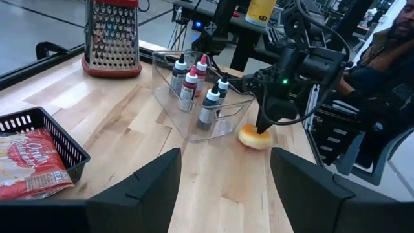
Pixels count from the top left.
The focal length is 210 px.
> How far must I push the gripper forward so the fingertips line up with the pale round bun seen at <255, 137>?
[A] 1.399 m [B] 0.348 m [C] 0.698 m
B
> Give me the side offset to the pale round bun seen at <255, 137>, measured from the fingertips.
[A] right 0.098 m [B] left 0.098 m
A
